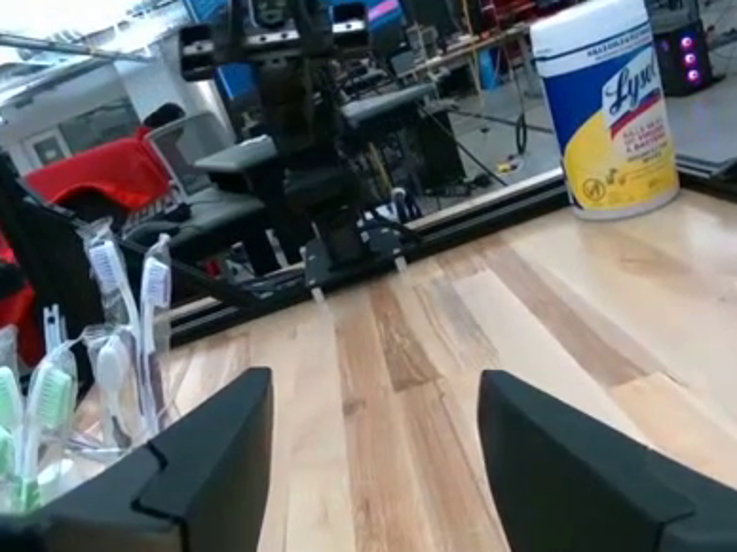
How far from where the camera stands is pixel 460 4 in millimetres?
5444

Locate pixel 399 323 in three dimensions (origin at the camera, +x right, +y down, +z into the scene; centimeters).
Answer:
(2.9, 4.7, 61.2)

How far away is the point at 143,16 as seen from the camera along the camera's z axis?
5031 millimetres

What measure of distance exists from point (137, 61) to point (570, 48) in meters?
5.19

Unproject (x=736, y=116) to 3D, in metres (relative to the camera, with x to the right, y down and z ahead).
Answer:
(2.147, -0.935, 3.817)

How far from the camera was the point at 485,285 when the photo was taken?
2.058 feet

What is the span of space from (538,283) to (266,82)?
1.056 ft

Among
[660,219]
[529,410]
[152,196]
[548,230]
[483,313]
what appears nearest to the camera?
[529,410]

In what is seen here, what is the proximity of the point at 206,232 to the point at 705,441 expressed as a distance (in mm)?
957

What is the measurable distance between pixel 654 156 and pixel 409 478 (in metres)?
0.44

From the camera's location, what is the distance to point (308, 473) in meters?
0.43

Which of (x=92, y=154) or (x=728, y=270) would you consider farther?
(x=92, y=154)

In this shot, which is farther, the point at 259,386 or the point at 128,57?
the point at 128,57

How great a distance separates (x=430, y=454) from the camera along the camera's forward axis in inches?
16.01

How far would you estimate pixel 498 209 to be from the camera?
799 millimetres

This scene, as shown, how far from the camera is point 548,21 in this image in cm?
63.1

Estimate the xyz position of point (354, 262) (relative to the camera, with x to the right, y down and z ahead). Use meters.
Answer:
(-0.019, -0.016, 0.763)

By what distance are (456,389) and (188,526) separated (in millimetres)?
421

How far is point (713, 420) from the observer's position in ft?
1.17

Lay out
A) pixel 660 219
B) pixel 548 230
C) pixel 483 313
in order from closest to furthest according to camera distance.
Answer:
pixel 483 313 → pixel 660 219 → pixel 548 230

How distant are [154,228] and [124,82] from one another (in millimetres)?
4516

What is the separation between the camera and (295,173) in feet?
2.37

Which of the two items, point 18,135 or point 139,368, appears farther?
point 18,135
